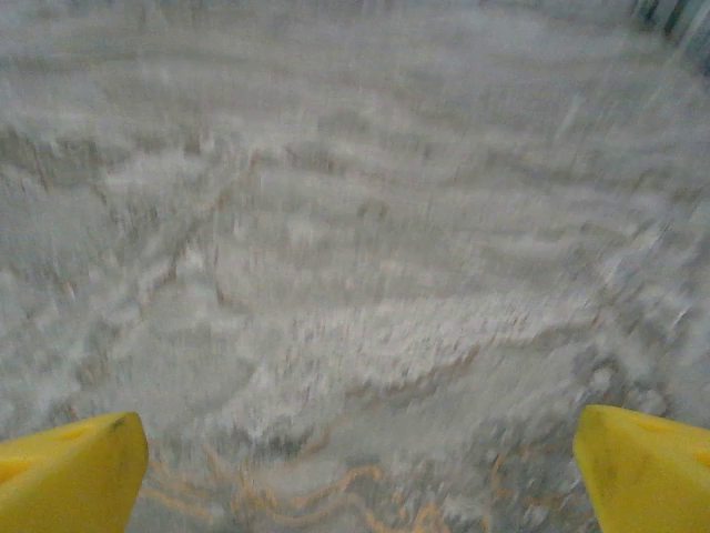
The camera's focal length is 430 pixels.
shallower of the spot at x=389, y=131 and the spot at x=660, y=389: the spot at x=660, y=389
nearer item, the spot at x=452, y=293 vs the spot at x=691, y=174: the spot at x=452, y=293
the spot at x=56, y=315 z distance from camera: 17.4 centimeters
the spot at x=640, y=179 z distance from camera: 23.1 centimeters
the spot at x=660, y=389 → the spot at x=312, y=241 length: 15.0 centimeters
the spot at x=312, y=241 distance from viewpoint: 20.0 centimeters
